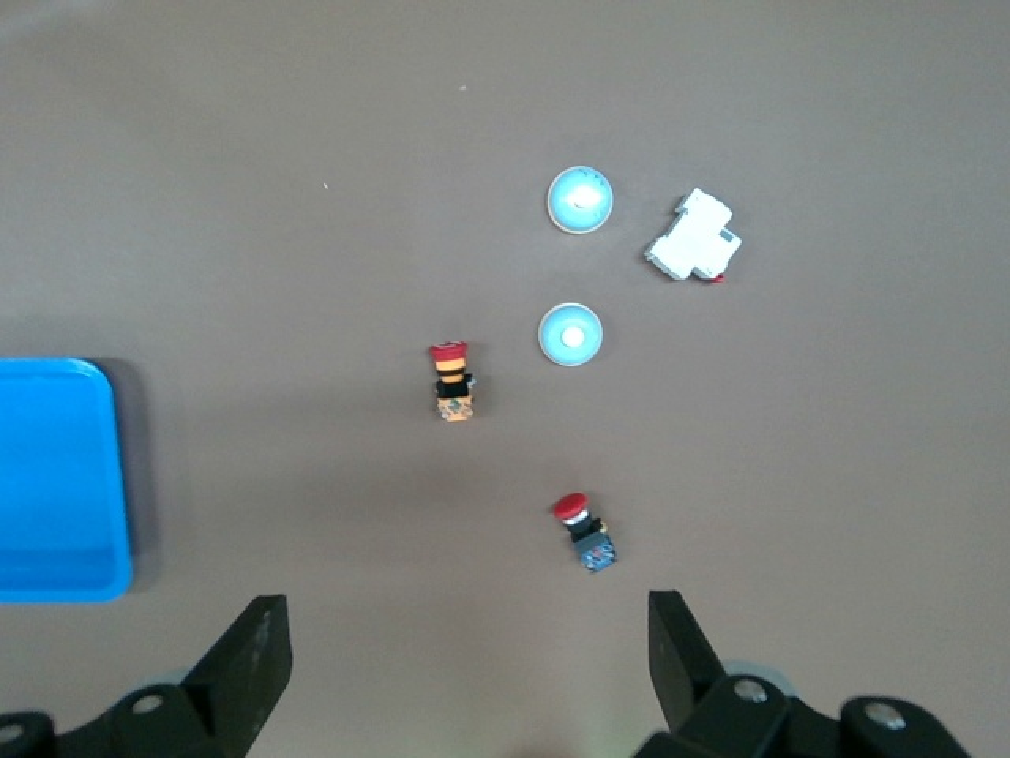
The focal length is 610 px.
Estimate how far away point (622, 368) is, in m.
0.63
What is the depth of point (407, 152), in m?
0.61
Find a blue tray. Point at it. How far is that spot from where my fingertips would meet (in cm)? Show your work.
Where the fingertips would meet: at (468, 604), depth ≈ 16.4 cm
Blue tray: at (65, 537), depth ≈ 67.1 cm
Forward = object depth - fingertip depth = 67.1 - 16.4 = 50.7 cm
Right of the fingertips ≈ -48.1 cm
Down from the fingertips ≈ 11.4 cm
Distance = sqrt(forward^2 + right^2 + down^2) = sqrt(50.7^2 + (-48.1)^2 + 11.4^2) = 70.8 cm
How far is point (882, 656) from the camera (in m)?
0.67
